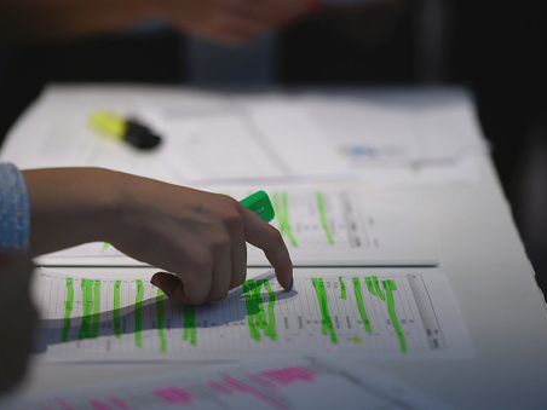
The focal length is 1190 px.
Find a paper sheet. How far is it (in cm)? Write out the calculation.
Position in the image: (252, 316)
Edge pixels: (41, 319), (459, 316)
Size in the image = √((459 − 41)² + (319 − 316)²) = 418 px
Physical size ≈ 31.6 cm
Distance = focal length × physical size / size in the image = 1190 × 31.6 / 418 = 90.0 cm
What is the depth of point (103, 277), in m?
0.951
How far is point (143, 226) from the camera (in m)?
0.870
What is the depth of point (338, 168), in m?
1.183
